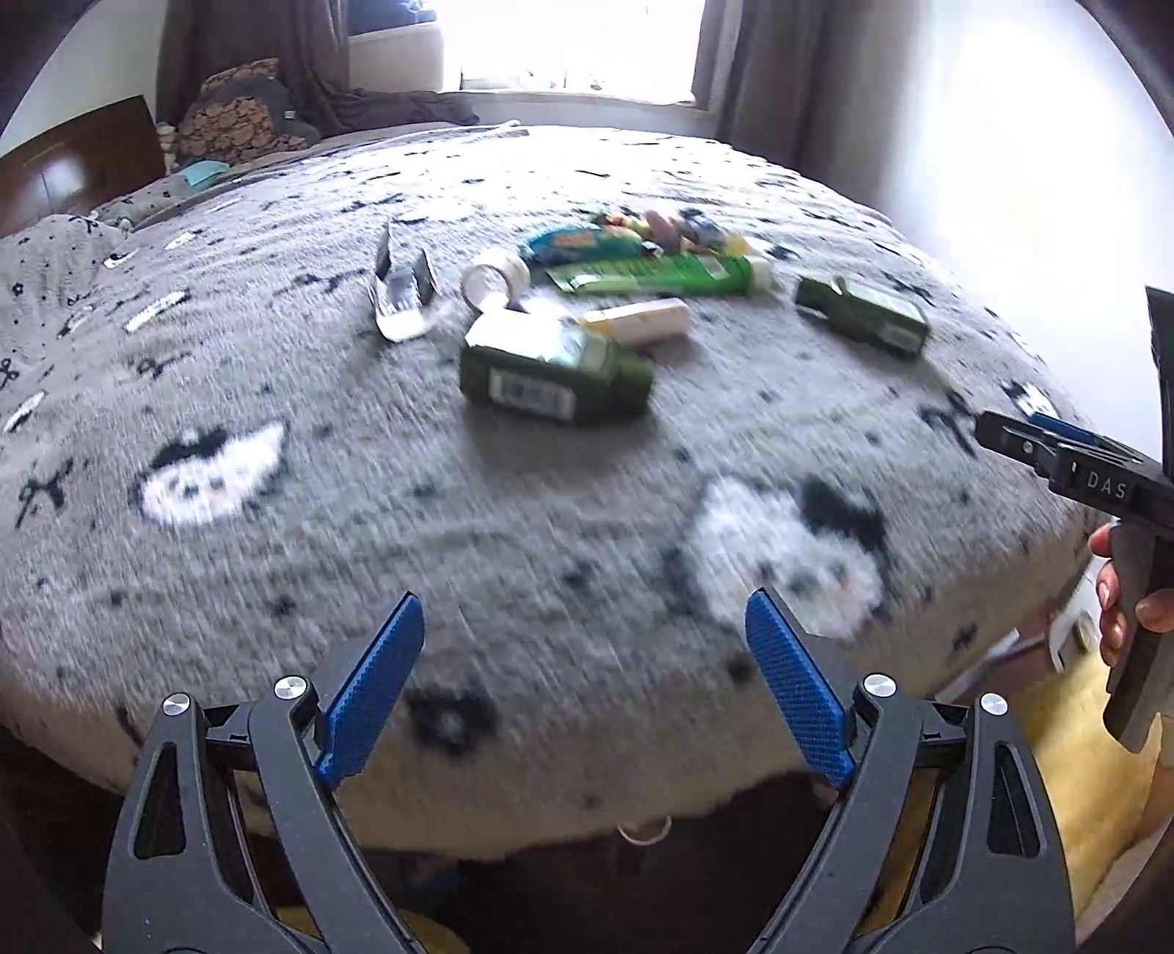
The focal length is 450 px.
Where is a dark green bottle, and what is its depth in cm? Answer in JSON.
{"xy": [523, 362], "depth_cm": 17.4}
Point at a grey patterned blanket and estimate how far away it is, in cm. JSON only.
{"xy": [230, 475], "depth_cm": 15.3}
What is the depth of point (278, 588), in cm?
12.6
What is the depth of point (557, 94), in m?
1.207
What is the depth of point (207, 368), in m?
0.204
